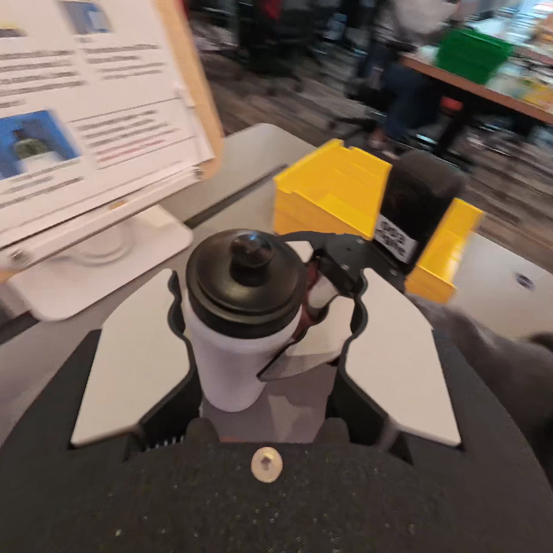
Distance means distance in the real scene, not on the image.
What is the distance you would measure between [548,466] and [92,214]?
52.9cm

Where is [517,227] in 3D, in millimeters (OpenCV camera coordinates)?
(1750, -346, 1932)

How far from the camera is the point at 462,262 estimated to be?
20.11 inches

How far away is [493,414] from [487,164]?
329.1cm

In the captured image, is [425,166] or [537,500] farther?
[425,166]

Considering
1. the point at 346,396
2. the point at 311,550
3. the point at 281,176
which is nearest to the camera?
the point at 311,550

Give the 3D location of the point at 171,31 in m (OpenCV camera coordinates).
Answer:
(-0.112, -0.259, 0.281)

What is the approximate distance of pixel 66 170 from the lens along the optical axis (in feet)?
0.738

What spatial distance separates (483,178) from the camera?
7.632 ft

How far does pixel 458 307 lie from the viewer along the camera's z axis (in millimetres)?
436

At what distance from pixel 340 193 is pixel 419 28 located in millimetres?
1687

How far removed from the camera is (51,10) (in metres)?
0.207

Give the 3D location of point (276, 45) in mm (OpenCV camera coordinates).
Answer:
(-6, -2266, 2627)

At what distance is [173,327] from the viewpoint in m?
0.086

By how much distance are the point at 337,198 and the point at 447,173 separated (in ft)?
1.354

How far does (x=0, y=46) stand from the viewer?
18.8cm

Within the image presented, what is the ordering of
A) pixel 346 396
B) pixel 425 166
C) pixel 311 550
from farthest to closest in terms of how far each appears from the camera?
pixel 425 166 > pixel 346 396 > pixel 311 550

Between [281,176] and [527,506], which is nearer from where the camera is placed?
[527,506]

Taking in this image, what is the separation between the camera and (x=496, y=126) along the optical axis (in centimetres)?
290.5

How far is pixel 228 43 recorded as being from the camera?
3319mm

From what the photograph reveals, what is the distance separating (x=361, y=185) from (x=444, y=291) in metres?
0.281

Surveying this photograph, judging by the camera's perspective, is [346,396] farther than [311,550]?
Yes

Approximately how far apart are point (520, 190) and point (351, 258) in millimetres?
3010
